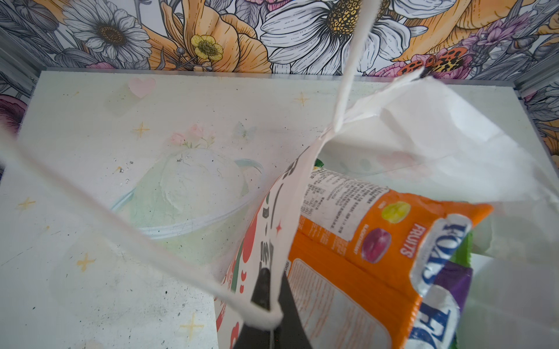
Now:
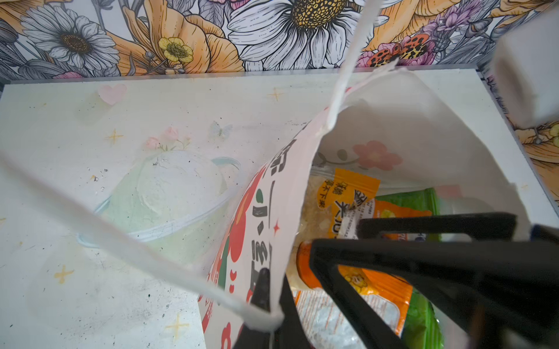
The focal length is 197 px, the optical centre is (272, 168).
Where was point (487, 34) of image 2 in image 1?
[530, 52]
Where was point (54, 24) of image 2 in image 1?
[94, 16]
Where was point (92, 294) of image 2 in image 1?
[111, 285]
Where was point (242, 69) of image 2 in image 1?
[269, 71]
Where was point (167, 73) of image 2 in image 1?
[195, 70]
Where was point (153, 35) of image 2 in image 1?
[187, 32]
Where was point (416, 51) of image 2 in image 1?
[450, 65]
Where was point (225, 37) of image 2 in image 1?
[257, 38]
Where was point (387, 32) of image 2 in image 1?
[423, 43]
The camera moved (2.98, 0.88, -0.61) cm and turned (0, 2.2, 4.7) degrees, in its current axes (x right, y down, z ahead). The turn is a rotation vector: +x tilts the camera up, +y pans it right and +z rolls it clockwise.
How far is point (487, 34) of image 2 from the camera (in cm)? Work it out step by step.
Match in image 1: (530, 52)
Lens distortion: small, but non-square pixels can throw off triangulation
Depth ≈ 49.4 cm
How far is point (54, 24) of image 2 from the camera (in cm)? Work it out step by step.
Match in image 1: (94, 16)
Lens distortion: small, but non-square pixels can throw off triangulation
Depth ≈ 32.5 cm
